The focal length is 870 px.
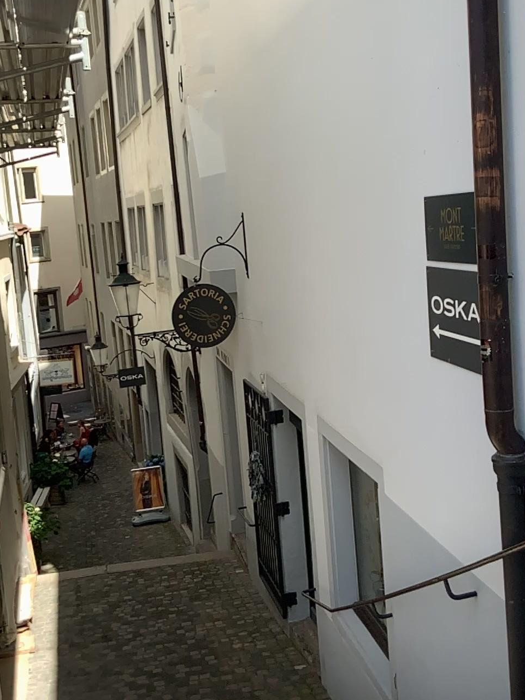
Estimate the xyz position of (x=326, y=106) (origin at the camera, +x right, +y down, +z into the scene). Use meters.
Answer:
(0.35, -1.35, 4.81)

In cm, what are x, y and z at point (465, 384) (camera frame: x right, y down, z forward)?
(83, 14, 358)

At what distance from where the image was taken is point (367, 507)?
196 inches

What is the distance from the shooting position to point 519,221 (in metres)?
2.95

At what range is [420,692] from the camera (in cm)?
451

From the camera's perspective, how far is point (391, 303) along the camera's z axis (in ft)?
13.9

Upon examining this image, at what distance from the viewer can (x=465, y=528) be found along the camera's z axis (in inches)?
148

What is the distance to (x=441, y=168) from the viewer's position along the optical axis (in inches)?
139

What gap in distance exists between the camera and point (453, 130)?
340 cm

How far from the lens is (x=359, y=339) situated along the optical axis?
4732 millimetres

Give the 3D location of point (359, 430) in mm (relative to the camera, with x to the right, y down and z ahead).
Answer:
(543, 448, 4918)

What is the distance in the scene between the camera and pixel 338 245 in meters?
4.92
